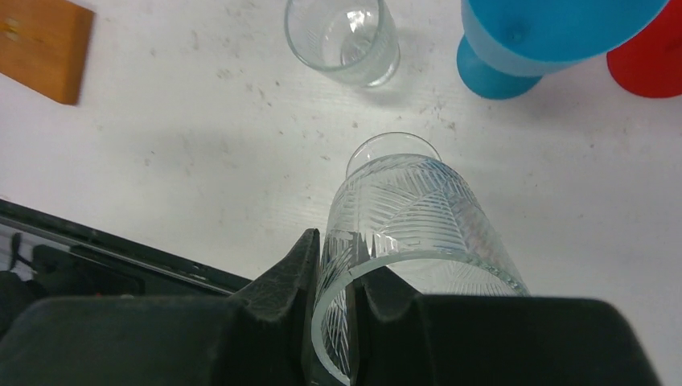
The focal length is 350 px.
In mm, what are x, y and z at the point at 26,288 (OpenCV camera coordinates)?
(-365, 112, 404)

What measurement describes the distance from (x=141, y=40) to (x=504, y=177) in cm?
42.5

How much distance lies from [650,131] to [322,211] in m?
0.288

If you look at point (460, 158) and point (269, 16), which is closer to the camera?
point (460, 158)

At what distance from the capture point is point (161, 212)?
43.3 cm

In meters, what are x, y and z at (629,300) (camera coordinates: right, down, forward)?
(0.248, 0.092, 0.294)

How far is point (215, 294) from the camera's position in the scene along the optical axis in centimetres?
42.5

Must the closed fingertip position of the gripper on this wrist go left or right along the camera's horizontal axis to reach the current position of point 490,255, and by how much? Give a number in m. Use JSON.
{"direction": "right", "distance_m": 0.046}

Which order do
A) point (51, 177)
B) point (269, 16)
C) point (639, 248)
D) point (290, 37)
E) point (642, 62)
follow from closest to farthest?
point (290, 37) → point (642, 62) → point (639, 248) → point (269, 16) → point (51, 177)

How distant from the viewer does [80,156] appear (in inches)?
18.16

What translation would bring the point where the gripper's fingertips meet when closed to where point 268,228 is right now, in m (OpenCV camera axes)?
(-0.075, 0.022, 0.240)

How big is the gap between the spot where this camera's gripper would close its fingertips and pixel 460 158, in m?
0.210

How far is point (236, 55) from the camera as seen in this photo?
1.219ft

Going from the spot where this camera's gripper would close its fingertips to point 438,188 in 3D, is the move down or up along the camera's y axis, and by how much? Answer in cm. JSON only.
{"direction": "up", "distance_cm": 2.0}

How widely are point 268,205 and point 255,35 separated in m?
0.179

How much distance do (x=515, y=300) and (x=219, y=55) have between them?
1.333 feet

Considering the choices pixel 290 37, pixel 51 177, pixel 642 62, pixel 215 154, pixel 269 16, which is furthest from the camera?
pixel 51 177

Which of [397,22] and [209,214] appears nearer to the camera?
[397,22]

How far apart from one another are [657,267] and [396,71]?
0.276 meters

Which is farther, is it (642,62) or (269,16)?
(269,16)

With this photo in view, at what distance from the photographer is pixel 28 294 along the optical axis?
39.7 cm

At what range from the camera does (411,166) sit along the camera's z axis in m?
0.131

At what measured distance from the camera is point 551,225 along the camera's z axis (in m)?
0.304

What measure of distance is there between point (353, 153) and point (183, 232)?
0.237 metres

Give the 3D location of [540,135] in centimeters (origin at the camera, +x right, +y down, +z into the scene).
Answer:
(17.3, -4.9, 29.6)

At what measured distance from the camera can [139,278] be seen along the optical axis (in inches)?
17.84

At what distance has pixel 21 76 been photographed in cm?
44.9
